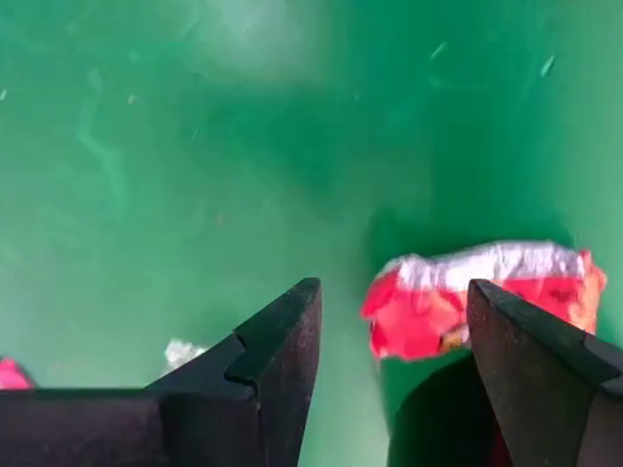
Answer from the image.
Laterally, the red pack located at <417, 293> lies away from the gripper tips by 0.4 centimeters right.
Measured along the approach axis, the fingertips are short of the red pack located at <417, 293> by 0.8 centimeters.
